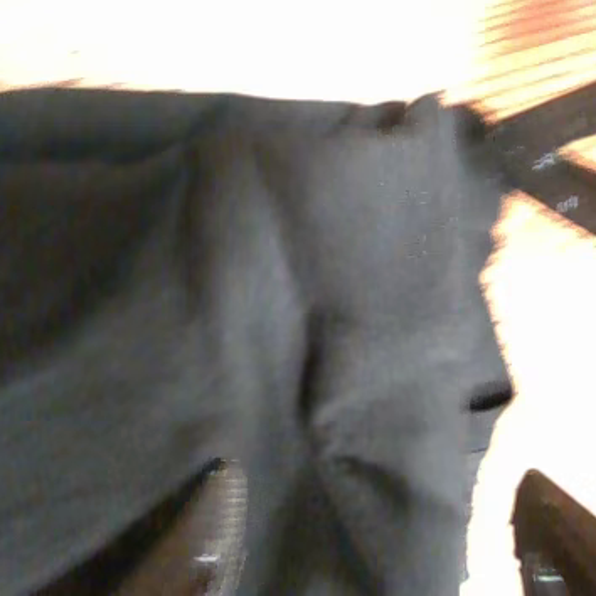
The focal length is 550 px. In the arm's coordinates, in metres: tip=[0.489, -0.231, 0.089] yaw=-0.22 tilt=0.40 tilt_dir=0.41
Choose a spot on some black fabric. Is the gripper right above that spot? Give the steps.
Black fabric: at (159, 273)
Spot straight below the gripper: (285, 337)
Offset right in the image ≈ -0.037 m
Offset up in the image ≈ 0.023 m
Image right, in the arm's axes = (cos(yaw), sin(yaw)) = (cos(-0.22), sin(-0.22)) = (0.976, -0.218)
Image up, in the arm's axes = (-sin(yaw), cos(yaw)) = (0.218, 0.976)
Move = offset right × image right + offset up × image up = -0.037 × (0.976, -0.218) + 0.023 × (0.218, 0.976) = (-0.031, 0.031) m
Target = tip + move = (0.489, -0.231) + (-0.031, 0.031) = (0.458, -0.200) m
Distance to move = √((-0.031)² + 0.031²) = 0.044 m
Lined up (within 0.02 m)? 0.044 ≥ 0.02, so no
